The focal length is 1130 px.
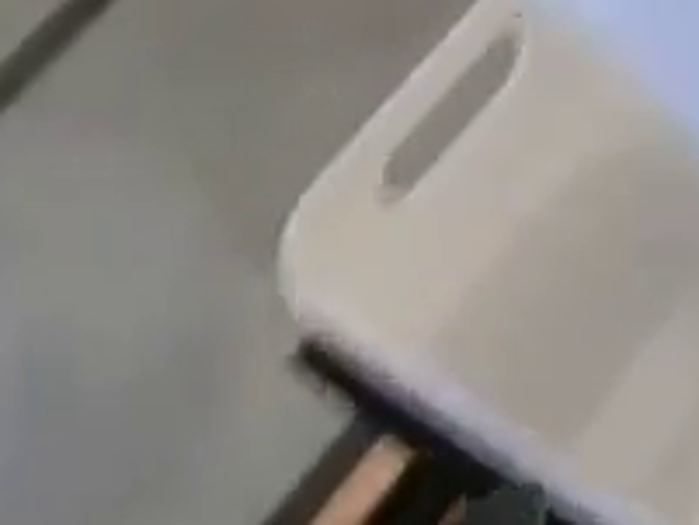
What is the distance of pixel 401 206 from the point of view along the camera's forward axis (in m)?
0.30

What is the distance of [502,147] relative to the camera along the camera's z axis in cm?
32.6

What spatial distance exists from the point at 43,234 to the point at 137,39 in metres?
0.37

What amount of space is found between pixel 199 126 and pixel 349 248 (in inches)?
62.94

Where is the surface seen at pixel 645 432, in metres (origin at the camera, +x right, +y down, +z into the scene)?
(0.080, 0.046, 0.299)

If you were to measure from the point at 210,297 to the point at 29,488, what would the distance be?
343 mm

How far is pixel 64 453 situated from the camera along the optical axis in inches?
64.10

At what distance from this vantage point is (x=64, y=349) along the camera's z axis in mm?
1716

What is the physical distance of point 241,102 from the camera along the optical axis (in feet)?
6.08

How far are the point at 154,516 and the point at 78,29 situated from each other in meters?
0.89

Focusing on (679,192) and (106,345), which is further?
(106,345)

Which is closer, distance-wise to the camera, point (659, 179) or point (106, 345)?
point (659, 179)

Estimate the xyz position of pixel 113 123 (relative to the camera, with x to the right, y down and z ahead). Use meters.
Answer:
(-0.347, -0.211, 1.910)

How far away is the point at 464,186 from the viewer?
0.32 metres

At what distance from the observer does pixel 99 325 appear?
1.72 meters

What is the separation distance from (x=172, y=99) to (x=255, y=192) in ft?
0.81

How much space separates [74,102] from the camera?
6.429ft

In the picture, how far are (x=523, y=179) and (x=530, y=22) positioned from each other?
4.5 cm

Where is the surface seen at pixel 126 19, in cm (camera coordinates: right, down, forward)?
(-34.3, -39.3, 202.0)

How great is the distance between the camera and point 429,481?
46.4 centimetres
